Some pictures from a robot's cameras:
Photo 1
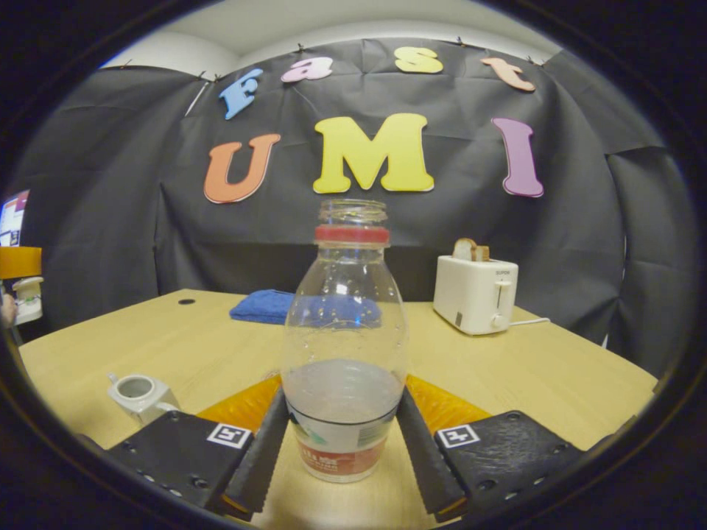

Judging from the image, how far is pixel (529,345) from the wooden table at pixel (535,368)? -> About 3.5 inches, straight-line.
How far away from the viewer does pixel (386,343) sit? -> Maybe 3.7 inches.
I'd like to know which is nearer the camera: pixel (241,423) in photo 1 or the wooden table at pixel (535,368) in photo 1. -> Pixel (241,423) in photo 1 is closest.
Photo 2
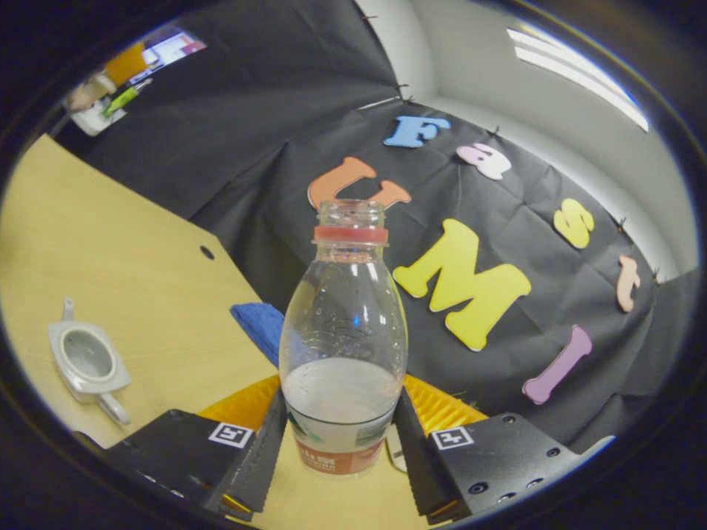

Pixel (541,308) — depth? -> That's 20.2 inches.
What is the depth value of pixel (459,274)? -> Estimated at 23.8 inches.
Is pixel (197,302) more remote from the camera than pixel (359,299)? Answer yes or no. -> yes
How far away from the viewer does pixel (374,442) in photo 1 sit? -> It's 3.8 inches away.
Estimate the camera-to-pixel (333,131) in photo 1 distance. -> It's roughly 24.4 inches from the lens.
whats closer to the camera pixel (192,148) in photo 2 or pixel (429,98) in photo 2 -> That would be pixel (192,148) in photo 2.
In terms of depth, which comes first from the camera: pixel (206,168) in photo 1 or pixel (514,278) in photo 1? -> Pretty sure it's pixel (514,278) in photo 1.
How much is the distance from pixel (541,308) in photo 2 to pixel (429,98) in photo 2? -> Straight line: 60.4 inches.
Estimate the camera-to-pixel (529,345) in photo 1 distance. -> 12.4 inches.
